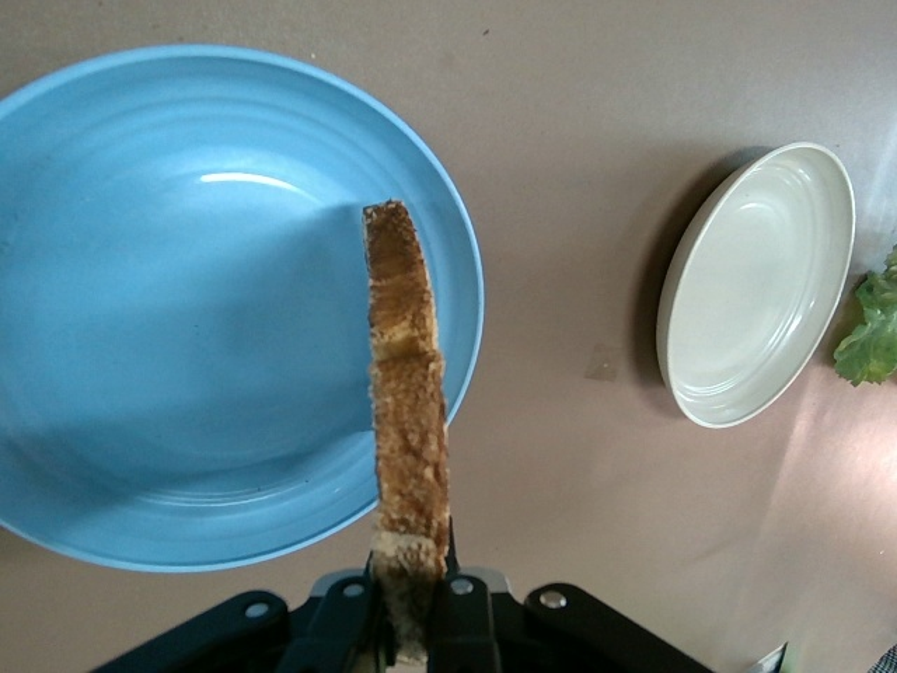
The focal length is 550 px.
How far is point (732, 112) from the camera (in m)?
0.335
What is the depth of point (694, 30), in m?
0.298
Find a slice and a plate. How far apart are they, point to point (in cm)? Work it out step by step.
Slice: pixel (408, 407), depth ≈ 11.1 cm
Plate: pixel (170, 323), depth ≈ 20.4 cm
Offset in the image plane ≈ 10.0 cm
Depth offset = 20.4 - 11.1 = 9.3 cm
Straight-line distance = √(offset in the image plane² + depth offset²) = √(10.0² + 9.3²) = 13.7 cm
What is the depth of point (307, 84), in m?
0.187
